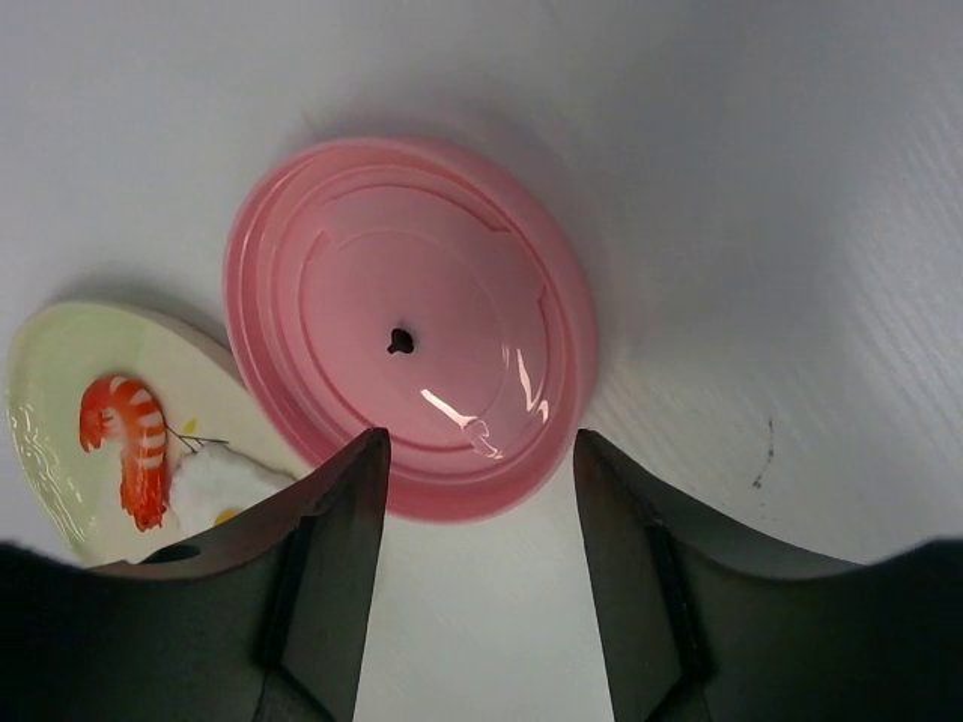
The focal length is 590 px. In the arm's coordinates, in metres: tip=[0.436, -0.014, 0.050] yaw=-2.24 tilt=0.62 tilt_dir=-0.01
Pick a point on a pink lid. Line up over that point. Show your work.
Pink lid: at (407, 294)
Spot straight below the gripper: (530, 388)
Error right in the image: about -0.041 m
Error up in the image: about 0.026 m
Image right, in the arm's axes = (cos(yaw), sin(yaw)) = (cos(-2.24), sin(-2.24)) = (-0.620, -0.784)
Image up, in the arm's axes = (-sin(yaw), cos(yaw)) = (0.784, -0.620)
Move = error right * image right + error up * image up = -0.041 * (-0.620, -0.784) + 0.026 * (0.784, -0.620) = (0.046, 0.016) m
Goal = tip + move = (0.436, -0.014) + (0.046, 0.016) = (0.482, 0.002) m
Length of the move = sqrt(0.046^2 + 0.016^2) = 0.049 m
Lined up already (within 0.02 m)? 0.049 >= 0.02, so no
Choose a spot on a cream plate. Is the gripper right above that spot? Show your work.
Cream plate: at (71, 345)
Spot straight below the gripper: (530, 388)
Error right in the image: about -0.212 m
Error up in the image: about -0.012 m, after correcting for the viewing angle (in raw pixels, the point is above the landing spot)
Image right, in the arm's axes = (cos(yaw), sin(yaw)) = (cos(-2.24), sin(-2.24)) = (-0.620, -0.784)
Image up, in the arm's axes = (-sin(yaw), cos(yaw)) = (0.784, -0.620)
Move = error right * image right + error up * image up = -0.212 * (-0.620, -0.784) + (-0.012) * (0.784, -0.620) = (0.122, 0.174) m
Goal = tip + move = (0.436, -0.014) + (0.122, 0.174) = (0.558, 0.160) m
Length of the move = sqrt(0.122^2 + 0.174^2) = 0.213 m
Lined up (within 0.02 m)? 0.213 >= 0.02, so no
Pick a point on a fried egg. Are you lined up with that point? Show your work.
Fried egg: at (215, 482)
Spot straight below the gripper: (530, 388)
Error right in the image: about -0.138 m
Error up in the image: about -0.064 m
Image right, in the arm's axes = (cos(yaw), sin(yaw)) = (cos(-2.24), sin(-2.24)) = (-0.620, -0.784)
Image up, in the arm's axes = (-sin(yaw), cos(yaw)) = (0.784, -0.620)
Move = error right * image right + error up * image up = -0.138 * (-0.620, -0.784) + (-0.064) * (0.784, -0.620) = (0.035, 0.148) m
Goal = tip + move = (0.436, -0.014) + (0.035, 0.148) = (0.471, 0.134) m
Length of the move = sqrt(0.035^2 + 0.148^2) = 0.152 m
Lined up (within 0.02 m)? 0.152 >= 0.02, so no
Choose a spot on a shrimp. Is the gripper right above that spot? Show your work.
Shrimp: at (122, 412)
Spot straight below the gripper: (530, 388)
Error right in the image: about -0.177 m
Error up in the image: about -0.036 m
Image right, in the arm's axes = (cos(yaw), sin(yaw)) = (cos(-2.24), sin(-2.24)) = (-0.620, -0.784)
Image up, in the arm's axes = (-sin(yaw), cos(yaw)) = (0.784, -0.620)
Move = error right * image right + error up * image up = -0.177 * (-0.620, -0.784) + (-0.036) * (0.784, -0.620) = (0.082, 0.161) m
Goal = tip + move = (0.436, -0.014) + (0.082, 0.161) = (0.518, 0.147) m
Length of the move = sqrt(0.082^2 + 0.161^2) = 0.181 m
Lined up (within 0.02 m)? 0.181 >= 0.02, so no
